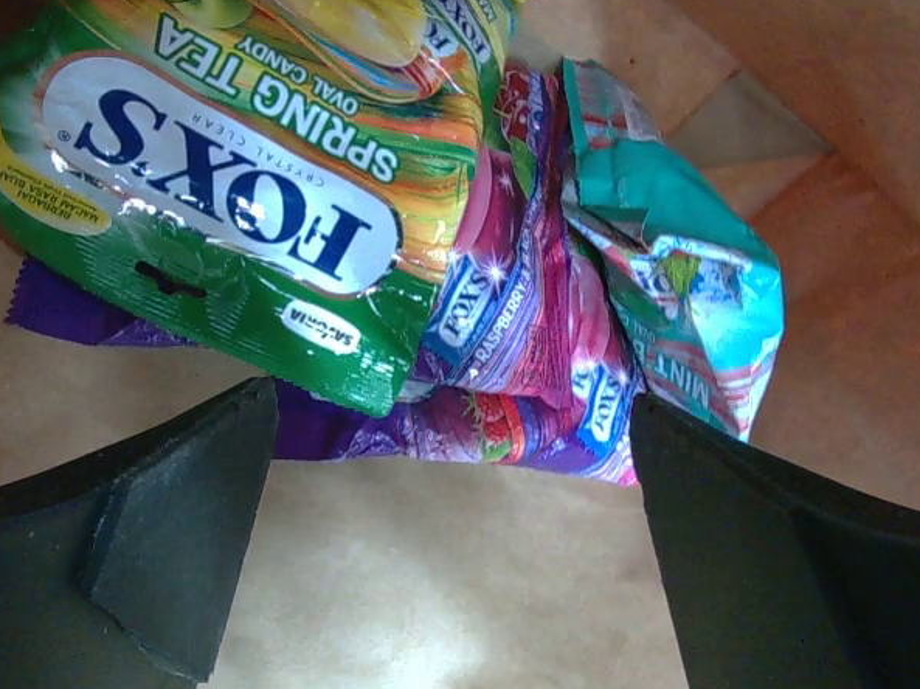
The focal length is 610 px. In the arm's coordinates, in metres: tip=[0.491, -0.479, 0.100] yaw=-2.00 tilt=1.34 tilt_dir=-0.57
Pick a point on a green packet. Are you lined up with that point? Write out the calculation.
Green packet: at (166, 138)
Spot straight below the gripper: (349, 444)
Error right in the picture ≈ -0.075 m
Error up in the picture ≈ 0.065 m
Picture right, in the arm's axes = (cos(yaw), sin(yaw)) = (cos(-2.00), sin(-2.00)) = (-0.416, -0.909)
Picture up, in the arm's axes = (-sin(yaw), cos(yaw)) = (0.909, -0.416)
Move = error right × picture right + error up × picture up = -0.075 × (-0.416, -0.909) + 0.065 × (0.909, -0.416) = (0.090, 0.041) m
Target = tip + move = (0.491, -0.479) + (0.090, 0.041) = (0.581, -0.438) m
Length of the move = √(0.090² + 0.041²) = 0.099 m
Lined up (within 0.02 m)? 0.099 ≥ 0.02, so no
